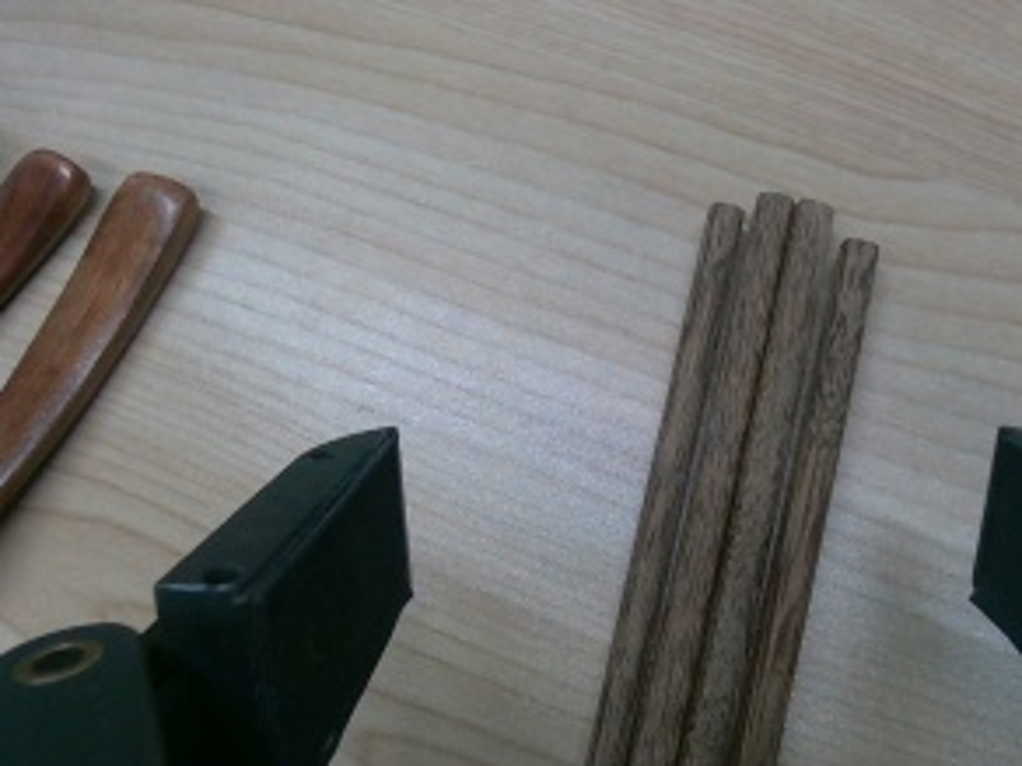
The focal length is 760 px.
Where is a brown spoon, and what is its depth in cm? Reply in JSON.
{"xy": [148, 225], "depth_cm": 14.3}
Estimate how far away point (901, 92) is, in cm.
15.2
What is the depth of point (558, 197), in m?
0.15
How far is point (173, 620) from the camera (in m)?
0.06
